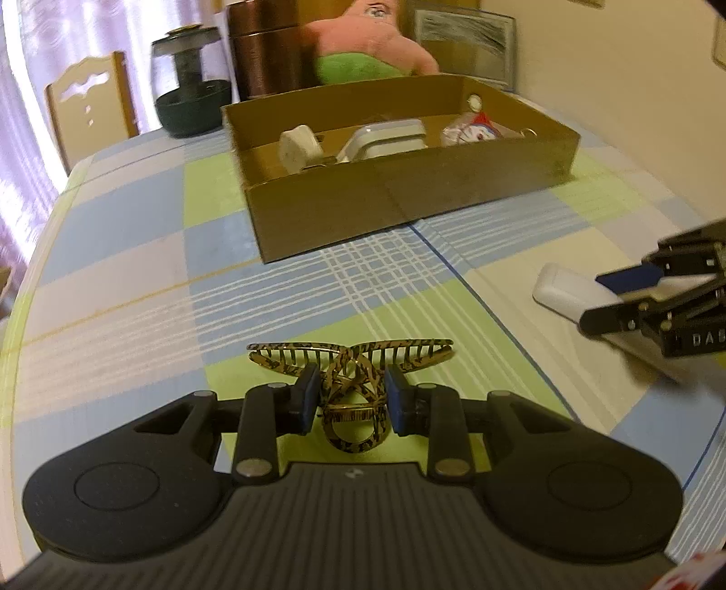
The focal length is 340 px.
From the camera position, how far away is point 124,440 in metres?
0.06

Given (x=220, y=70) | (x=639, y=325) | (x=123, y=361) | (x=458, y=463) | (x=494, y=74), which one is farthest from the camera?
(x=494, y=74)

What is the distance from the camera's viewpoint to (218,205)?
0.29m

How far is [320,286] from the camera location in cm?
22.4

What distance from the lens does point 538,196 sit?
299 mm

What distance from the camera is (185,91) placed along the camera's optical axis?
38.3 cm

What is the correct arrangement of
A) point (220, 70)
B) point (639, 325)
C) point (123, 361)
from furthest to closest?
1. point (220, 70)
2. point (123, 361)
3. point (639, 325)

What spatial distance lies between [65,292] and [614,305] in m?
0.41

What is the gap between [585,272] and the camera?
22.7cm

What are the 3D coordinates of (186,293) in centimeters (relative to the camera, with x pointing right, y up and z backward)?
(-11.8, -0.4, -21.9)

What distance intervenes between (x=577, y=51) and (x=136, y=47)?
142.5 cm

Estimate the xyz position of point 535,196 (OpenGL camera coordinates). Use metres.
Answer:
(0.183, 0.093, -0.300)

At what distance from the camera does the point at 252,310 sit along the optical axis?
210 millimetres

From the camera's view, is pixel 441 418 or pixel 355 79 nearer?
pixel 441 418

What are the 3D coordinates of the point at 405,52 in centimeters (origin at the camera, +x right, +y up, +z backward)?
(8.2, 37.5, -44.0)

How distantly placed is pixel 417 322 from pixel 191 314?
14.7 centimetres

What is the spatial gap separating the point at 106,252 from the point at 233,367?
19.2 centimetres

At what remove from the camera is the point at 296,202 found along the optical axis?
8.32 inches

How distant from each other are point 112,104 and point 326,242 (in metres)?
1.05

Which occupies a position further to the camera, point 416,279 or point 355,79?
point 355,79

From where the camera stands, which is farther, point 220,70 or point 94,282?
point 220,70

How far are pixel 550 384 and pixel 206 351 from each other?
0.20 m

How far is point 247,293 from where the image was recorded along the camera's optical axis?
0.22 metres
